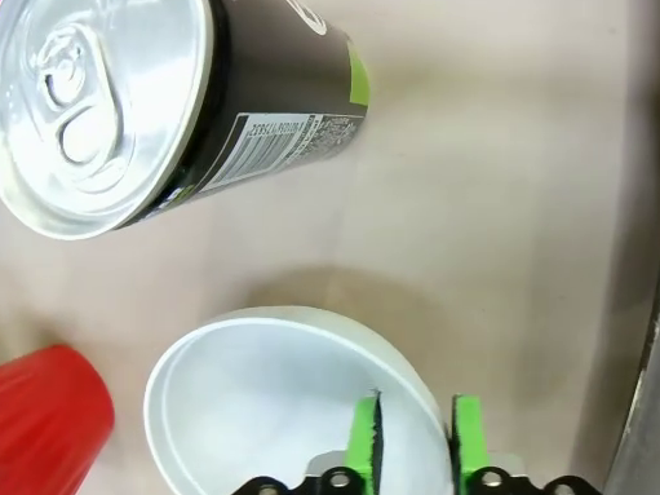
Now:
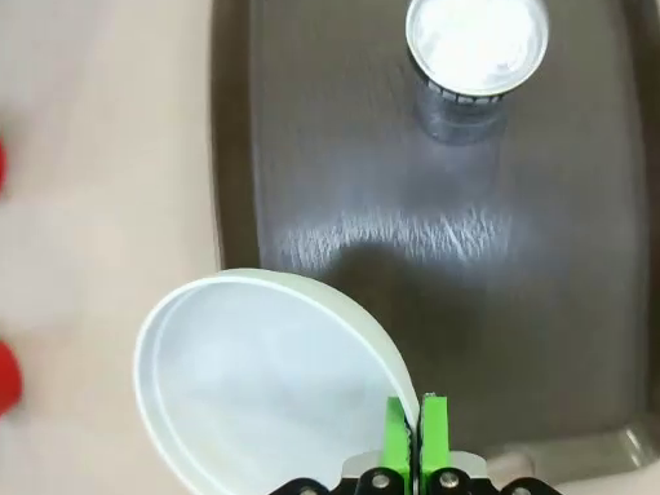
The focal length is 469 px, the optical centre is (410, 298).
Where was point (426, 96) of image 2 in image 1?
out of view
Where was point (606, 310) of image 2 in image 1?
out of view
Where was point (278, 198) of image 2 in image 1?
out of view
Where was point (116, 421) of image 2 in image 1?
hidden
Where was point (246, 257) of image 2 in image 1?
out of view
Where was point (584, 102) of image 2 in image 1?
out of view
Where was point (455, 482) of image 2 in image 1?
on the gripper
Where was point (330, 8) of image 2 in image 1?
out of view
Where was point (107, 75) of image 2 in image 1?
out of view
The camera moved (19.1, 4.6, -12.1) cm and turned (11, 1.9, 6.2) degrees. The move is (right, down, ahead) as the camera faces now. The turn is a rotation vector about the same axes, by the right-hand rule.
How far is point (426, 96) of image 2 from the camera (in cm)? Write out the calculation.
In image 1: out of view, so can't triangulate
Estimated depth ~ 26.8 cm
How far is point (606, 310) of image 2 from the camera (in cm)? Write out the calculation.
In image 1: out of view, so can't triangulate
Estimated depth ~ 28.6 cm
